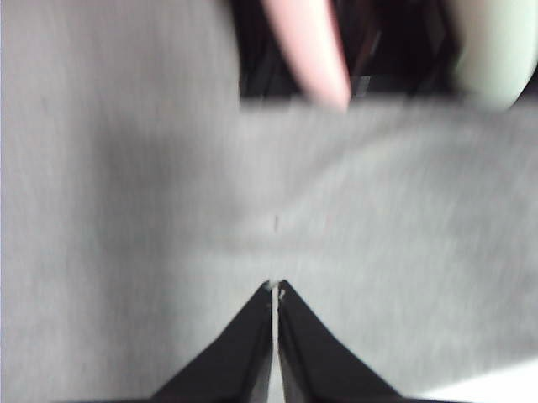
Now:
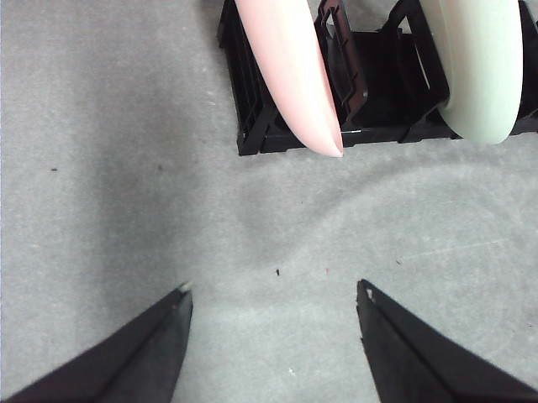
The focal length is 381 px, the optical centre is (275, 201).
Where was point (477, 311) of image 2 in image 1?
[476, 268]
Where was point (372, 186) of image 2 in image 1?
[376, 140]
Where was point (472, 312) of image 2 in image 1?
[472, 269]
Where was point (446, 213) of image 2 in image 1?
[451, 170]
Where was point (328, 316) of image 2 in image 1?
[325, 266]
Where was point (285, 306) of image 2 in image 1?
[282, 253]
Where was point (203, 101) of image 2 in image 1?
[204, 44]
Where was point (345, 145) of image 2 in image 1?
[349, 96]
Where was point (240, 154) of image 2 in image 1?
[241, 100]
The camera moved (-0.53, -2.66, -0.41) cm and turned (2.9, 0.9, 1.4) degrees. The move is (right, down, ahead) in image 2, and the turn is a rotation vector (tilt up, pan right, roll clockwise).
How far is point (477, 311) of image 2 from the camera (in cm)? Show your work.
Match in image 1: (476, 268)
Lens distortion: small
With the camera's turn undone = (476, 268) rotated by (-2.9, -0.9, -1.4) degrees = (472, 283)
Parallax in y = 283 - 311 = -28 px
Pixels from centre = 283 - 201 = 82 px
Depth = (focal length * move down - pixels from centre * move ahead) / parallax = (381 * (-2.66) - 82 * (-0.41)) / (-28) = (-1013.46 - (-33.62)) / (-28) = -979.84 / (-28) = 35.0 cm
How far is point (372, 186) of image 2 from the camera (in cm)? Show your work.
Match in image 1: (376, 140)
Lens distortion: small
With the camera's turn undone = (376, 140) rotated by (-2.9, -0.9, -1.4) degrees = (368, 157)
Parallax in y = 157 - 186 = -29 px
Pixels from centre = 157 - 201 = -44 px
Depth = (focal length * move down - pixels from centre * move ahead) / parallax = (381 * (-2.66) - (-44) * (-0.41)) / (-29) = (-1013.46 - 18.04) / (-29) = -1031.5 / (-29) = 35.6 cm
